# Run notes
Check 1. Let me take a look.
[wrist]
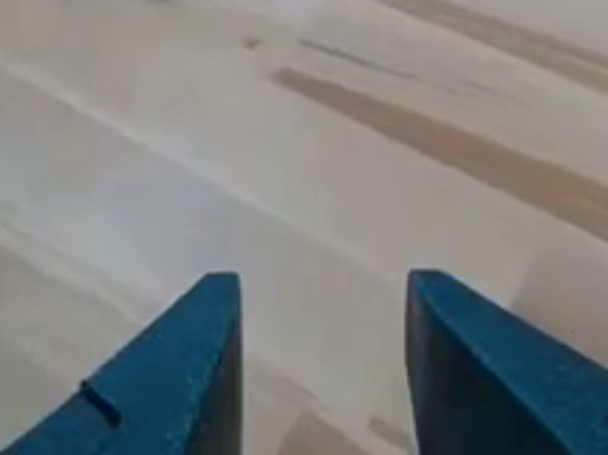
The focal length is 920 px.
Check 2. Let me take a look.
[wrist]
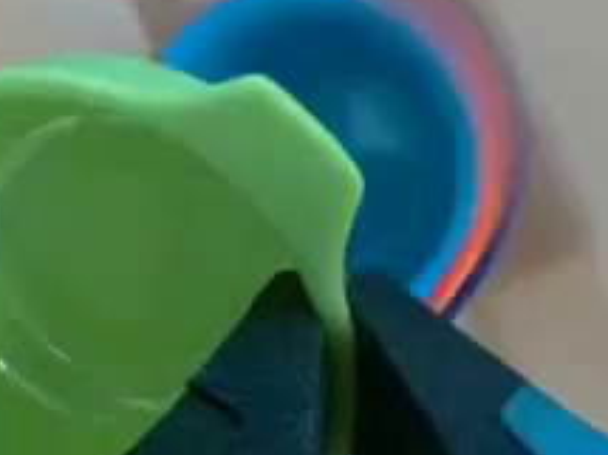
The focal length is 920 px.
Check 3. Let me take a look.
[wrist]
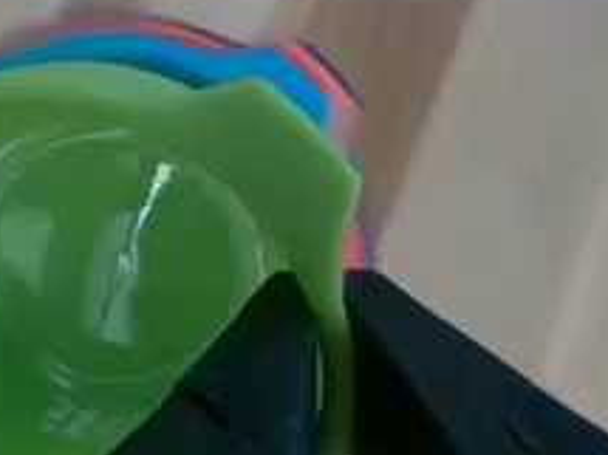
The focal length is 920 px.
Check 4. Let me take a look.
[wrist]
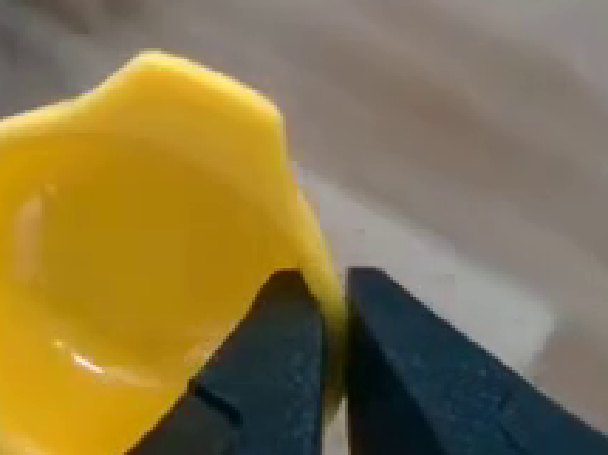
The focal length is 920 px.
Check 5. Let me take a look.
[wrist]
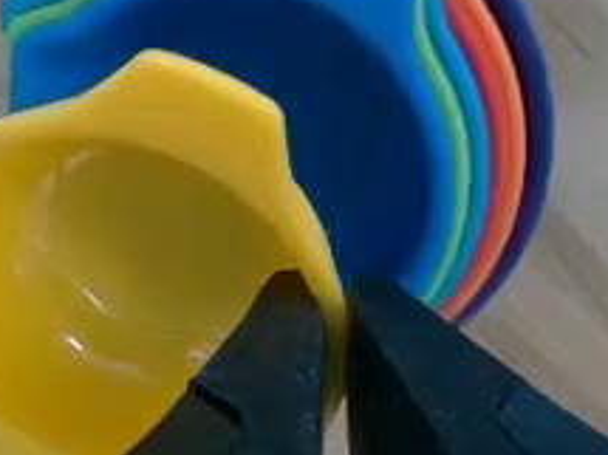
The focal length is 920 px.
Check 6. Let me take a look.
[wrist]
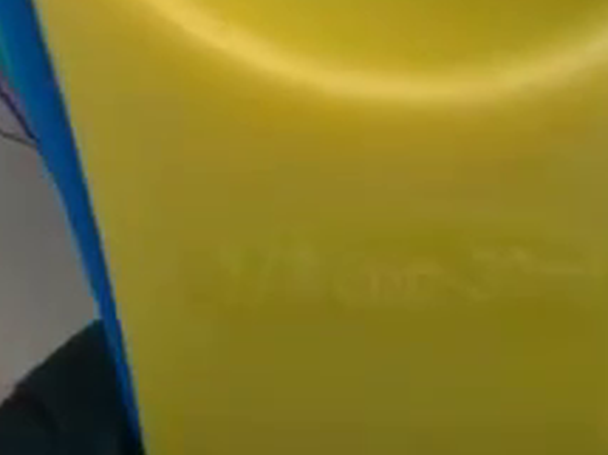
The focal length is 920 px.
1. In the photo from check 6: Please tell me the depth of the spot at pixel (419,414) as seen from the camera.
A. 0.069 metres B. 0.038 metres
A
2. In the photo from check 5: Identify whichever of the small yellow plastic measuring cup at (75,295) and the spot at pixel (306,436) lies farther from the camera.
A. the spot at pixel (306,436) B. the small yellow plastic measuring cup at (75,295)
B
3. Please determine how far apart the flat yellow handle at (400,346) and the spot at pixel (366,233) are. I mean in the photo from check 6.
0.010 metres
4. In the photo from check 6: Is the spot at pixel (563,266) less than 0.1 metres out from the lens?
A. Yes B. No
A
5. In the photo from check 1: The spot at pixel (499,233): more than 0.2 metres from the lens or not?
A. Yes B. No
A
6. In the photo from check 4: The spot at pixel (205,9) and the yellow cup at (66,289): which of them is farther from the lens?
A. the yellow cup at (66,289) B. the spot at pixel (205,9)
B
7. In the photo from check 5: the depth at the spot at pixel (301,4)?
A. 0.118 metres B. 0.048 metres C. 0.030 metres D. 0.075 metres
A
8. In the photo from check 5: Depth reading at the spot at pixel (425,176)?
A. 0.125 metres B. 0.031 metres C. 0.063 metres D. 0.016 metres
A
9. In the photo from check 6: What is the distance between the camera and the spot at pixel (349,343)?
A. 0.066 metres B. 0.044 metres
A
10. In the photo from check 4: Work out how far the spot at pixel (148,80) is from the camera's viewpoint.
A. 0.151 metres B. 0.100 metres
B
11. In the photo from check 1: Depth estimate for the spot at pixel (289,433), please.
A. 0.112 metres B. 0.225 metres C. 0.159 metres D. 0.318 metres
D
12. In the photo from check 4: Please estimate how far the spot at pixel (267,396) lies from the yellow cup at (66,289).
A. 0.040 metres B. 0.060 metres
B
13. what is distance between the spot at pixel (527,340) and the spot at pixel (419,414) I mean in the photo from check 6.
0.010 metres
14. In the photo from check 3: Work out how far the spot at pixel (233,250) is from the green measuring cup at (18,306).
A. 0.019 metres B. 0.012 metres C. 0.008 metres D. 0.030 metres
D
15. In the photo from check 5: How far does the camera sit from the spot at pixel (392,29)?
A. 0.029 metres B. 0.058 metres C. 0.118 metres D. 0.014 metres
C
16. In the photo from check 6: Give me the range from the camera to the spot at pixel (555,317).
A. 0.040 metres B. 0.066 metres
B
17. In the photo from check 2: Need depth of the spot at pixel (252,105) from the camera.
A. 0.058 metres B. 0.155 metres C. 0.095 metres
C
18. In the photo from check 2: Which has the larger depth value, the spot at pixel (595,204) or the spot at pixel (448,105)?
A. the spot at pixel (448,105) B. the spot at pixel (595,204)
B
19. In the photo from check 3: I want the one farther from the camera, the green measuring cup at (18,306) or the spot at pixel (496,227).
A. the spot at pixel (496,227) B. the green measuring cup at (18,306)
A
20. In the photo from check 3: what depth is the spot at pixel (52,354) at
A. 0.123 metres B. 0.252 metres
A
